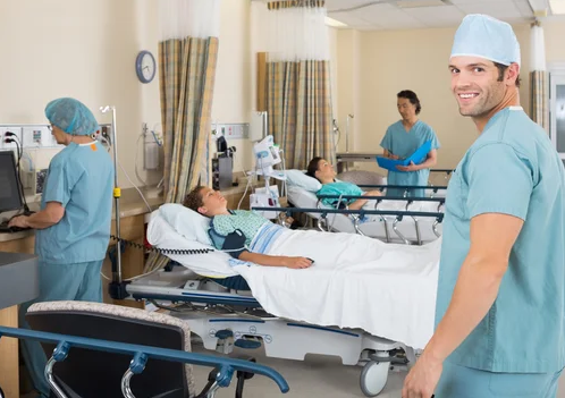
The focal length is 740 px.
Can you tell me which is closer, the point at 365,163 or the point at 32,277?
the point at 32,277

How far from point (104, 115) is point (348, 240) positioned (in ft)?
6.38

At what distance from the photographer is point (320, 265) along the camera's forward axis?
3951mm

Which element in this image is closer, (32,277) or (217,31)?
(32,277)

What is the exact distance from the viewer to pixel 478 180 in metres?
1.57

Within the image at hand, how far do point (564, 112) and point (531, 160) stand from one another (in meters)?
8.05

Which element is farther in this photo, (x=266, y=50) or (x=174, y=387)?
(x=266, y=50)

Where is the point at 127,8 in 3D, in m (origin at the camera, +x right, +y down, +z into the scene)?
(-1.09, -1.34, 5.16)

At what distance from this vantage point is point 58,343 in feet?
6.01

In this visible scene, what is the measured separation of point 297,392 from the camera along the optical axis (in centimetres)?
388

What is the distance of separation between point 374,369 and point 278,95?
369cm

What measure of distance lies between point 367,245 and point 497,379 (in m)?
2.53

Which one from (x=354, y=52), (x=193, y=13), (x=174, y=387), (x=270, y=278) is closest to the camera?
(x=174, y=387)

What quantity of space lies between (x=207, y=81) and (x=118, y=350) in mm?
3499

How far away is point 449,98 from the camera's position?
9.19 meters

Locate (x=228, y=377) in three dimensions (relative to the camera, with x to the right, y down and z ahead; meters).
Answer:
(-0.12, 0.39, 1.61)

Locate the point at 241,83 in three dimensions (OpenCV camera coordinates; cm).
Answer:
(-39, -108, 687)

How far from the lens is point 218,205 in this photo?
4.35m

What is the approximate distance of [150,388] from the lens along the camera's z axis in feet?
7.38

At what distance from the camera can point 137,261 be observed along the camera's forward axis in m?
4.85

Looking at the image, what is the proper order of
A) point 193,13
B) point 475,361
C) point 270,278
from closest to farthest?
point 475,361 < point 270,278 < point 193,13

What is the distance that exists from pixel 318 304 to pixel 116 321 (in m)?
1.65

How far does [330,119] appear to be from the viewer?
22.6 ft
